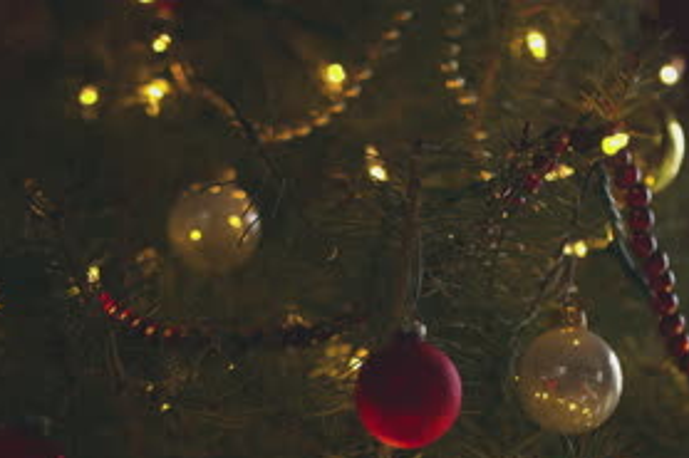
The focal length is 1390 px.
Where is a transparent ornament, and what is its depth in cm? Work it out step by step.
Location: (568, 380)
Edge pixels: (568, 432), (573, 313)
Apparent span = √((573 − 568)² + (432 − 313)²) = 119 px
Actual span ≈ 6.6 cm
Depth = focal length × actual span ÷ apparent span = 1390 × 6.6 ÷ 119 = 77.1 cm
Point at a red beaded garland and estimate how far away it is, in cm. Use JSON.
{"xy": [665, 283], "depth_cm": 87.9}
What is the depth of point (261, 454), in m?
0.852
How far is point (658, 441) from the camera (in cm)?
96.3
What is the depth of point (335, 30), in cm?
112.7
